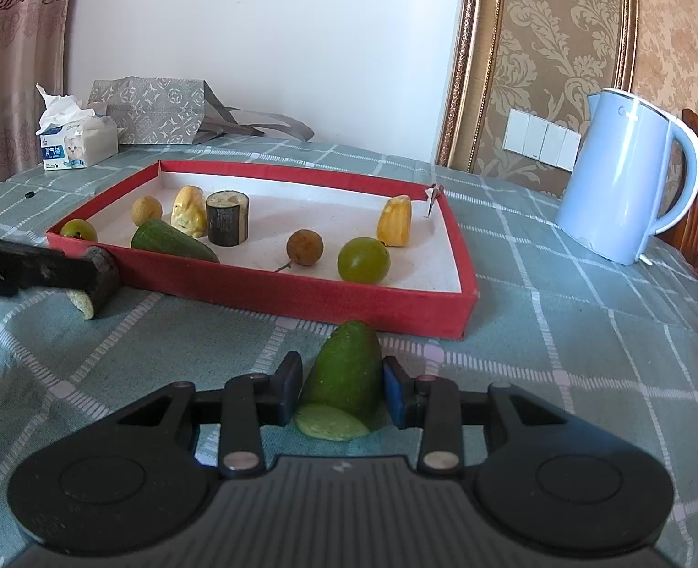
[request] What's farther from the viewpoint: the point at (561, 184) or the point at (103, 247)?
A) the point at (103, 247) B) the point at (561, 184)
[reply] B) the point at (561, 184)
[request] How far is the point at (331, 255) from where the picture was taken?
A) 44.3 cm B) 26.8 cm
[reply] B) 26.8 cm
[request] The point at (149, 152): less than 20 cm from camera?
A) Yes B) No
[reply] B) No
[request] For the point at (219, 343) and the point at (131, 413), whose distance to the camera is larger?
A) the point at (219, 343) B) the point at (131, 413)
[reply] A) the point at (219, 343)
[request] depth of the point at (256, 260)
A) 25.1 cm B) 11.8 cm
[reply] A) 25.1 cm
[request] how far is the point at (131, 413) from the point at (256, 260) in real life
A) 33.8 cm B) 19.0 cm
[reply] B) 19.0 cm
